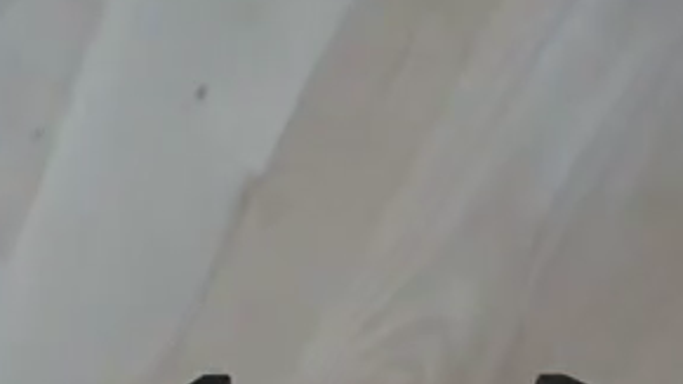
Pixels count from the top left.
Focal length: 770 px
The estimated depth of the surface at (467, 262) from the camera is 25.5 centimetres.
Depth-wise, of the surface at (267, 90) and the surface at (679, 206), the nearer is the surface at (679, 206).
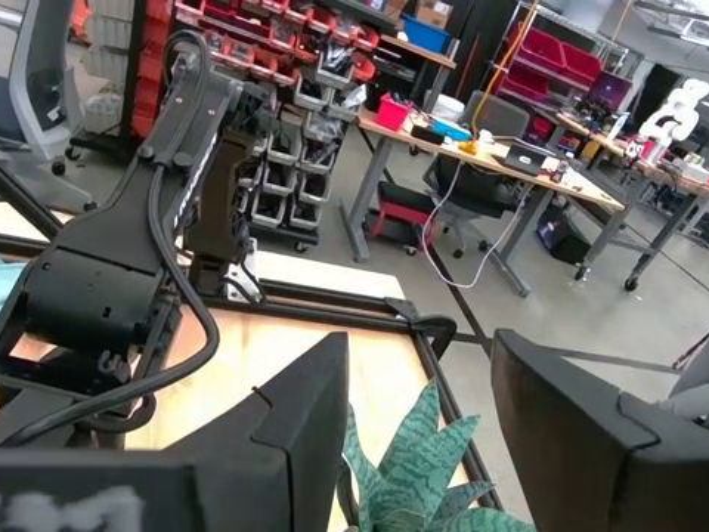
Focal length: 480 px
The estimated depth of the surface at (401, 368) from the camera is 78.4 centimetres.
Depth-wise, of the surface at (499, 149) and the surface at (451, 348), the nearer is the surface at (451, 348).
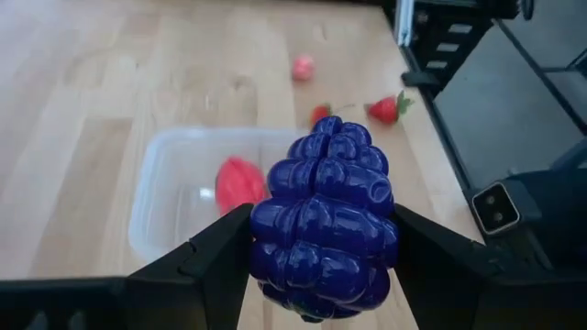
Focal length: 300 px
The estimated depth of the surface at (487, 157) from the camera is 131.4 centimetres.
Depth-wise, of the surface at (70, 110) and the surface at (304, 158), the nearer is the surface at (304, 158).
